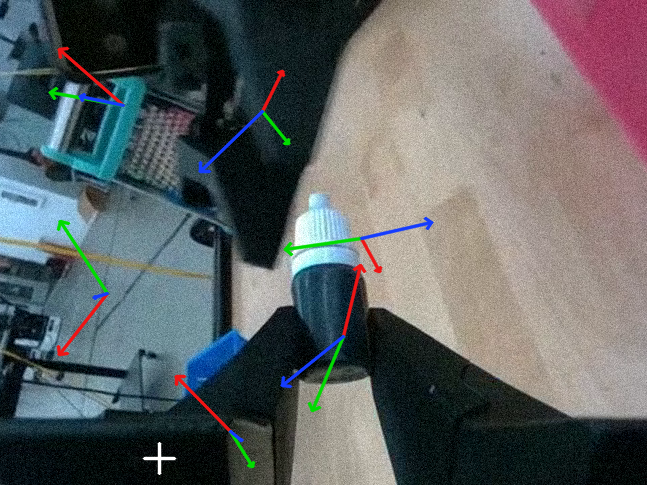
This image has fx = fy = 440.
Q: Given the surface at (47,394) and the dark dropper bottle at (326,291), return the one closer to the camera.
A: The dark dropper bottle at (326,291)
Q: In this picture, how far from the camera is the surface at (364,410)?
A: 0.344 m
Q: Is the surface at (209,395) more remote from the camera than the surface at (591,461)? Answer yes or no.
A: Yes
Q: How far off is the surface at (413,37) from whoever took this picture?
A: 0.430 m
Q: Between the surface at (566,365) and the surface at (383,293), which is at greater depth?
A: The surface at (383,293)
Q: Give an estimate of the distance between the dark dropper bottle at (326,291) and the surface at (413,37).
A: 0.400 m
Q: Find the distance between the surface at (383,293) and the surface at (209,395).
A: 0.308 m
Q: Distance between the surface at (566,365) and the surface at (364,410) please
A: 0.155 m
